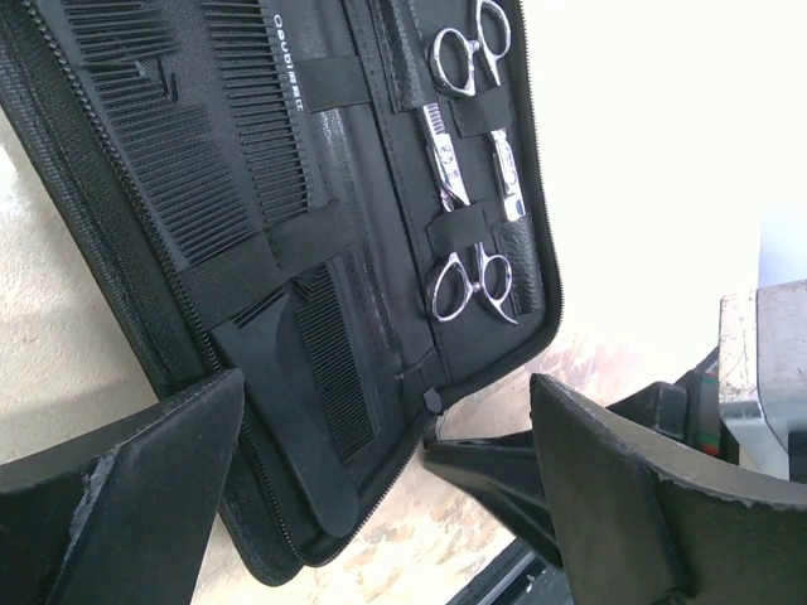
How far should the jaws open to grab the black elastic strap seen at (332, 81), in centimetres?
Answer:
1.7 centimetres
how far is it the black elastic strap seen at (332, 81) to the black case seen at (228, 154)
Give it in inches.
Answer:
2.2 inches
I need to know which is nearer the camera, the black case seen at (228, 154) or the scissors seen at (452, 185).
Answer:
the black case
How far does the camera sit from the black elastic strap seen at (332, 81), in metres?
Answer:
0.182 metres
